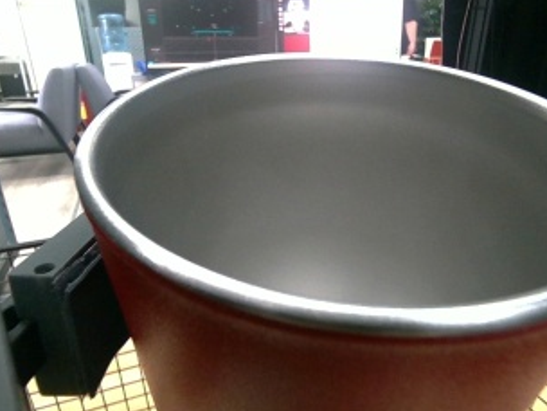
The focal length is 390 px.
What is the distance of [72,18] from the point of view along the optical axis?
391.7 cm

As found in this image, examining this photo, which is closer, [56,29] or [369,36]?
[369,36]

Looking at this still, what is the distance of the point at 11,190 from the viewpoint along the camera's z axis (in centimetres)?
263.2

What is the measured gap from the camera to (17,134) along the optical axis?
9.072 ft

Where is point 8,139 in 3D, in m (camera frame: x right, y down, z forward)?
(-1.840, -0.457, 2.741)

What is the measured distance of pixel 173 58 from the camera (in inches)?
65.77

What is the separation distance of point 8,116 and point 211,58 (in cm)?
188.0

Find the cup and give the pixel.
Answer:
[371, 256]

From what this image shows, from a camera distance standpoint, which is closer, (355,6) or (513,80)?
(513,80)

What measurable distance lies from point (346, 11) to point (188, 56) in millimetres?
743

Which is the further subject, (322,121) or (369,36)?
(369,36)

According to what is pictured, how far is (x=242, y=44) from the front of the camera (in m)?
1.740

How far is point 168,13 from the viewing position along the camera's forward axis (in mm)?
1609

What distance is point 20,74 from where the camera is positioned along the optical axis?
371.8 cm

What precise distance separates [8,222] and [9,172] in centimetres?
167.0

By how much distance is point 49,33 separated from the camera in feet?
12.721

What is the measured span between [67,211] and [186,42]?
1.277 meters

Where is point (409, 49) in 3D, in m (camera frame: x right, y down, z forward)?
(0.681, -0.780, 1.923)
